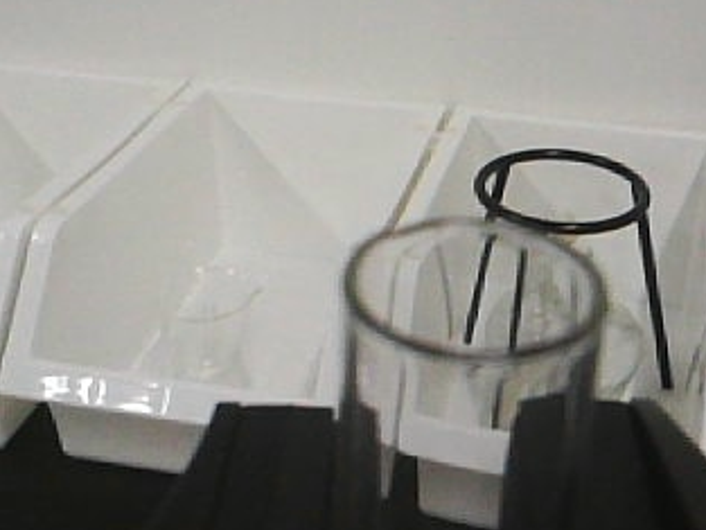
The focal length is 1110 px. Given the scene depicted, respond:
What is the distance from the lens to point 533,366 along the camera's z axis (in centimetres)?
10.2

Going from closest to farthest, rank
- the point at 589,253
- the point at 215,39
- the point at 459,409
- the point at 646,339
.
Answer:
the point at 459,409 < the point at 589,253 < the point at 646,339 < the point at 215,39

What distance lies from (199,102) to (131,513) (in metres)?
0.24

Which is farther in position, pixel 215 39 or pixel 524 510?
pixel 215 39

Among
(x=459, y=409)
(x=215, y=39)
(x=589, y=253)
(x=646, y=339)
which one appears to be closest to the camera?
(x=459, y=409)

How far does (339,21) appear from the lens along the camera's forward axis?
629 mm

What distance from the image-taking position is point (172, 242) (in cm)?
62.9

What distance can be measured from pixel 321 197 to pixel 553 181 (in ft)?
0.57

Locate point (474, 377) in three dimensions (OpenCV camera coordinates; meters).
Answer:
(0.011, 0.010, 0.098)

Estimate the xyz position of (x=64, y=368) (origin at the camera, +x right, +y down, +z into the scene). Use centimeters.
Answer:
(-12.5, 4.5, 50.3)

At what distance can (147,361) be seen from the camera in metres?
0.59

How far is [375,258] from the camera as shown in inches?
4.73

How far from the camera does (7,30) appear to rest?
69.0cm

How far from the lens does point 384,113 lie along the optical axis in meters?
0.64

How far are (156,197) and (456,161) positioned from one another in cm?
16.2

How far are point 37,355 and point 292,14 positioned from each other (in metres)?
0.24

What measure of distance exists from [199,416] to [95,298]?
10.1 centimetres

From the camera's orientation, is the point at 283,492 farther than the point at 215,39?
No

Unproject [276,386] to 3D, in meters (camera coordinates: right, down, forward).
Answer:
(-0.040, 0.064, 0.601)

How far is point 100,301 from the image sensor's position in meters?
0.56

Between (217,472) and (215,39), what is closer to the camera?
(217,472)

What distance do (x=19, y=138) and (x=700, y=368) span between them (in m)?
0.44

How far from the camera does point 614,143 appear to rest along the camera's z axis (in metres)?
0.61
